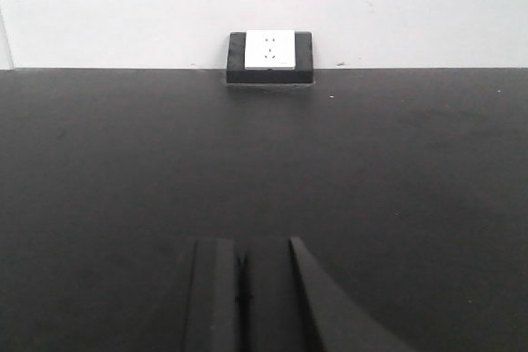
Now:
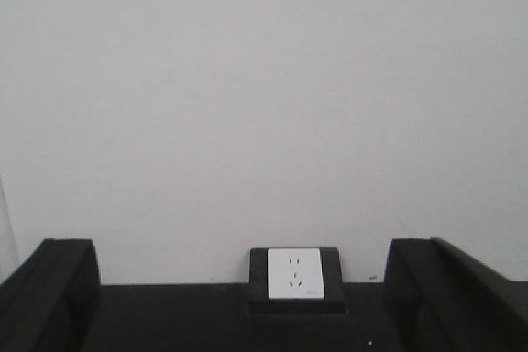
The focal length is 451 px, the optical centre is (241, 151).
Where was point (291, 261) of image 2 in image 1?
[267, 40]
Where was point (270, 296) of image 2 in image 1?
[246, 66]
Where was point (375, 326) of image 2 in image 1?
[338, 89]
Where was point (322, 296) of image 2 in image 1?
[292, 66]
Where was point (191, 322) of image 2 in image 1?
[172, 87]
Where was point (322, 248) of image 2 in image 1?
[297, 32]
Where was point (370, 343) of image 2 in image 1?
[332, 96]
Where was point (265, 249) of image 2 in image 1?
[244, 32]
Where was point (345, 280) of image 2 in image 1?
[315, 63]
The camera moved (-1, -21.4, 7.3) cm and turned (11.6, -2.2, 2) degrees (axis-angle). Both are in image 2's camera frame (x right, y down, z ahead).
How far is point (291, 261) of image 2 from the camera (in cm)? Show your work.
Same point in image 1: (267, 40)
Lens distortion: small
Corrected for the turn = (267, 40) rotated by (-11.6, 2.2, -2) degrees = (281, 132)
Disparity in y = 132 − 261 = -129 px
Pixels from centre = 132 − 151 = -19 px
Depth = (focal length × move down − pixels from centre × move ahead) / disparity = (451 × (-21.4) − (-19) × 7.3) / (-129) = (-9651.4 − (-138.7)) / (-129) = -9512.7 / (-129) = 73.7 cm
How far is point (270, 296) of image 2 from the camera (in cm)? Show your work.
Same point in image 1: (246, 66)
Lens distortion: small
Corrected for the turn = (246, 66) rotated by (-11.6, 2.2, -2) degrees = (262, 158)
Disparity in y = 158 − 296 = -138 px
Pixels from centre = 158 − 151 = 7 px
Depth = (focal length × move down − pixels from centre × move ahead) / disparity = (451 × (-21.4) − 7 × 7.3) / (-138) = (-9651.4 − 51.1) / (-138) = -9702.5 / (-138) = 70.3 cm
